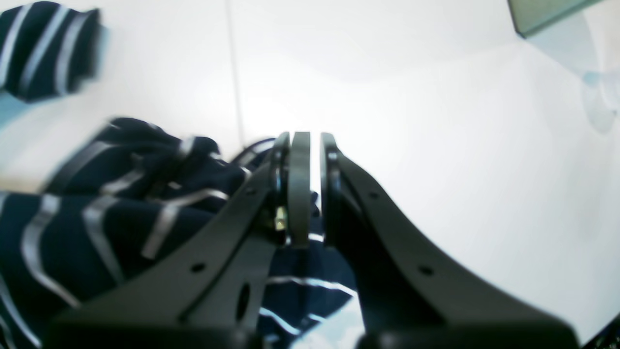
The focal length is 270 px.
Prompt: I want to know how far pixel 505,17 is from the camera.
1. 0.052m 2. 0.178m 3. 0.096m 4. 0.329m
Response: 4.

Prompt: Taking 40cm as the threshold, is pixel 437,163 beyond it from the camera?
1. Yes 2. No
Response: 2.

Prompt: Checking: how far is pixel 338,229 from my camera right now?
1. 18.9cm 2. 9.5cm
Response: 2.

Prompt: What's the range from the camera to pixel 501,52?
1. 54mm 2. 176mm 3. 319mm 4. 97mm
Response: 3.

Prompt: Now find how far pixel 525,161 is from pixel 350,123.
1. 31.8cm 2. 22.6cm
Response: 2.

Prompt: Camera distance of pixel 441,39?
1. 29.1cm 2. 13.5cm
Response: 1.

